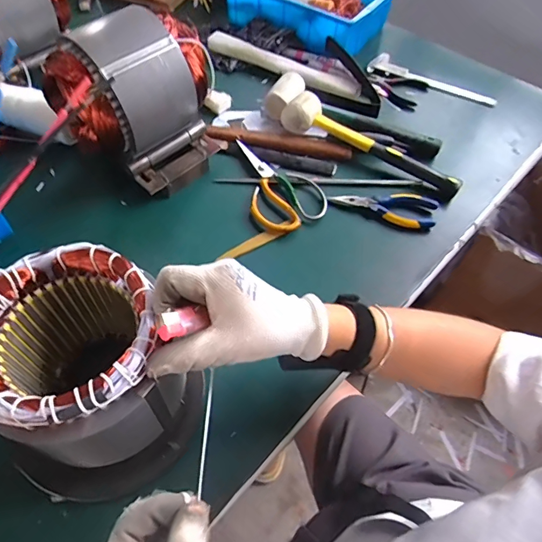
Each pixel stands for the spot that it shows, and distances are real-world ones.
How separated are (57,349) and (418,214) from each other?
0.49 meters

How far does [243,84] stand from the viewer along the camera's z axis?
78.4 centimetres

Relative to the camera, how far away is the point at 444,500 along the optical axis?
50.7 cm

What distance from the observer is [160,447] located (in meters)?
0.41

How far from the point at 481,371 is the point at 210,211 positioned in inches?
15.18

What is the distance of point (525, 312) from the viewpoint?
104.6cm

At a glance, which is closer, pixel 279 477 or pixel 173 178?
pixel 173 178

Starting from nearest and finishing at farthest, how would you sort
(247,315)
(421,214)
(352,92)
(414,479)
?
(247,315) < (414,479) < (421,214) < (352,92)

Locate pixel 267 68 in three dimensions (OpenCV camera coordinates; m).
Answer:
(-0.007, -0.375, 0.785)

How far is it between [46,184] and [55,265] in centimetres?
33.6

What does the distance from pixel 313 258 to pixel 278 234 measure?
0.06m

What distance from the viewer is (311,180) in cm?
64.6

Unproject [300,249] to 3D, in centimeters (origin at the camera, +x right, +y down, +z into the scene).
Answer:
(3.9, -2.9, 57.5)

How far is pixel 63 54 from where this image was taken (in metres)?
0.47

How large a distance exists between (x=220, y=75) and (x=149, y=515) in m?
0.74

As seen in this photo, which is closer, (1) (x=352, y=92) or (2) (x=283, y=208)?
(2) (x=283, y=208)

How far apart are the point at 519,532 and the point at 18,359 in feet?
1.25

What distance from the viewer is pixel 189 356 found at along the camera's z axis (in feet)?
0.98

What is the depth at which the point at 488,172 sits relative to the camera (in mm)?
696

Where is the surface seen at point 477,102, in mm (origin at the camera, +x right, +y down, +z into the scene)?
(371, -303, 780)

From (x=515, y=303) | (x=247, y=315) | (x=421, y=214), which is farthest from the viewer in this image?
(x=515, y=303)

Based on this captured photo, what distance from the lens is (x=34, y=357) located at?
1.217 feet

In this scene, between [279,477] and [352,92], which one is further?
[279,477]
